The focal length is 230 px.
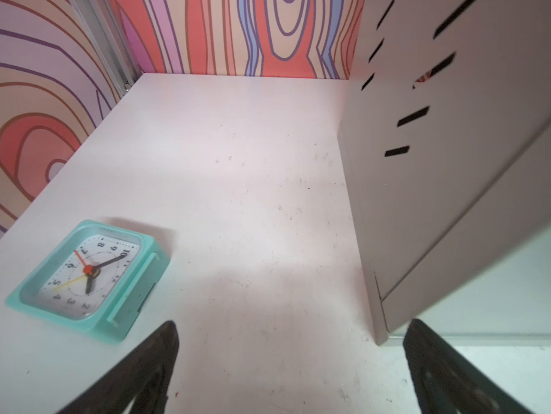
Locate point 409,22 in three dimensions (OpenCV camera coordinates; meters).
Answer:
(0.069, -0.089, 0.113)

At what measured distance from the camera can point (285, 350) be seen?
5.79 inches

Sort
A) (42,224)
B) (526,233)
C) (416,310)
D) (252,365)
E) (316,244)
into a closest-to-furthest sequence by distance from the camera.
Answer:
1. (526,233)
2. (416,310)
3. (252,365)
4. (316,244)
5. (42,224)

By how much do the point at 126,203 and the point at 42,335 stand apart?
4.03 inches

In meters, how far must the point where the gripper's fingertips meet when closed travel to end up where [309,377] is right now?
0.065

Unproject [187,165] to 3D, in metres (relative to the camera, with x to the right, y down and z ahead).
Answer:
(-0.092, -0.041, 0.252)

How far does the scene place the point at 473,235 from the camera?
0.232 ft

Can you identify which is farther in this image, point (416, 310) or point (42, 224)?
point (42, 224)

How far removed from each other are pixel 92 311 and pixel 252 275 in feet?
0.312

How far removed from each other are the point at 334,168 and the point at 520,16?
0.187 meters

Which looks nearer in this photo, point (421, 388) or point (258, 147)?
point (421, 388)

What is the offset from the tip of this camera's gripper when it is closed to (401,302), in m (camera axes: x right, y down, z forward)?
(0.060, -0.004, 0.021)

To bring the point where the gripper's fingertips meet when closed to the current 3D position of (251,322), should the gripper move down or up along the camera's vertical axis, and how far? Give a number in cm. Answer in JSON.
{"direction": "down", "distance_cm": 2.3}

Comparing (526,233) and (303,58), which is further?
(303,58)

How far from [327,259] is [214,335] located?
0.308 feet

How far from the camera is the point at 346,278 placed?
172mm

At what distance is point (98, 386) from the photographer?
0.227 ft

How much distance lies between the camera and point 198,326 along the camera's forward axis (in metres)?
0.158

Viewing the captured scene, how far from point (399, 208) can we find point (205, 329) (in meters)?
0.139

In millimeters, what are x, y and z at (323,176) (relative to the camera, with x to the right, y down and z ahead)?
(50, -29, 235)

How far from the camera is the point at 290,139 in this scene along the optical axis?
0.273 meters

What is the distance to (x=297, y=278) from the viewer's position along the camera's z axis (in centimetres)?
17.4

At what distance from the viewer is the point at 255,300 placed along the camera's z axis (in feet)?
0.545

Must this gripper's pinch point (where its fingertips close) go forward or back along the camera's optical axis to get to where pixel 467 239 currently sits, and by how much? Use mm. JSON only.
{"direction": "back", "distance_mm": 22}

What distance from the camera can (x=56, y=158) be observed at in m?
0.318

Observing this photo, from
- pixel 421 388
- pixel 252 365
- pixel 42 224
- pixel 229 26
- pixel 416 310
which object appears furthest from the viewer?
pixel 229 26

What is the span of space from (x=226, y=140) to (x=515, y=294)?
264mm
